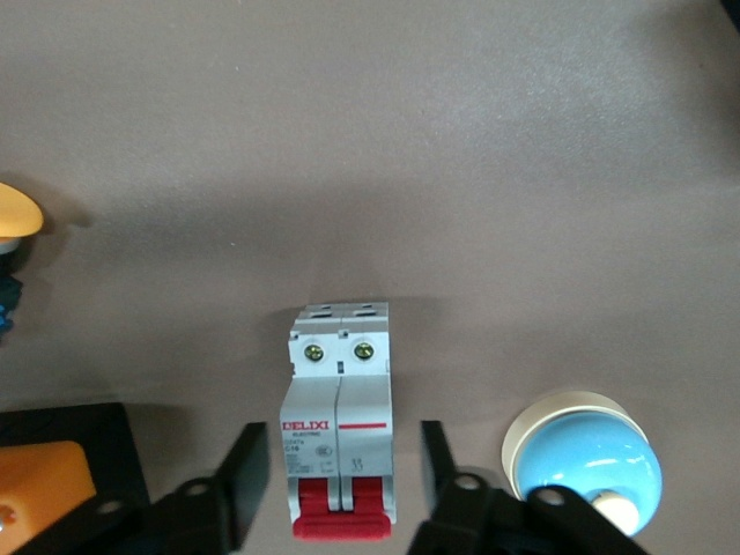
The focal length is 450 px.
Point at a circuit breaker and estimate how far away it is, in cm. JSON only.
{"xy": [340, 416], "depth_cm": 14.1}
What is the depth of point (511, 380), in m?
0.206
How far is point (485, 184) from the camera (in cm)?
18.4
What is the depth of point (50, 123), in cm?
18.3
